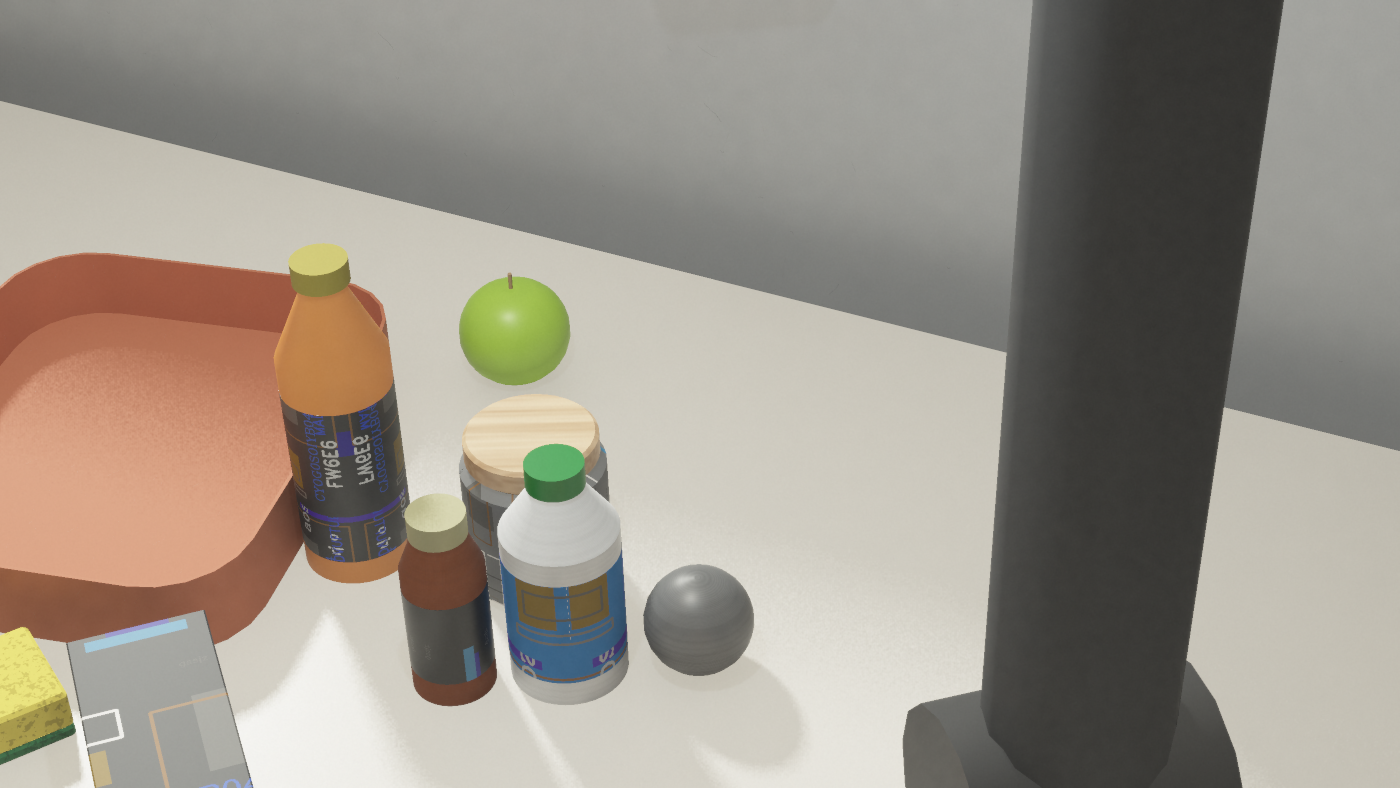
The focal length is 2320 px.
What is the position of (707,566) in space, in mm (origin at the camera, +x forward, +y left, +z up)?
(1179, -4, -88)

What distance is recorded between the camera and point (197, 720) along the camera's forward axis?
1.081 metres

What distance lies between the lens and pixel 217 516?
1303mm

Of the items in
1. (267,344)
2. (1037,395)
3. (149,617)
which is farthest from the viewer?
(267,344)

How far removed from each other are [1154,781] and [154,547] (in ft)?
1.971

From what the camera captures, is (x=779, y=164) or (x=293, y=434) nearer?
(x=293, y=434)

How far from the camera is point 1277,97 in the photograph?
1.315m

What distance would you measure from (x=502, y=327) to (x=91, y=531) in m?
0.261

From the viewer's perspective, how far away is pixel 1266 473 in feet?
4.310

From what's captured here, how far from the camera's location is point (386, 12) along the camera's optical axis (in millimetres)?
1583

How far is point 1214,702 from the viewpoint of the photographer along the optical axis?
95.3 cm

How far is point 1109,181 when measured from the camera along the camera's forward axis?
0.753m

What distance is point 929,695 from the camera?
1175 millimetres

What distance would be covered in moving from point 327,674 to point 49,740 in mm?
141

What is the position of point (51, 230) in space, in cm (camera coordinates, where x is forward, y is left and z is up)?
(156.2, 43.7, 11.0)

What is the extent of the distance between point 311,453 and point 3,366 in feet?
1.047

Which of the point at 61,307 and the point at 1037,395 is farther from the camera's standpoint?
the point at 61,307
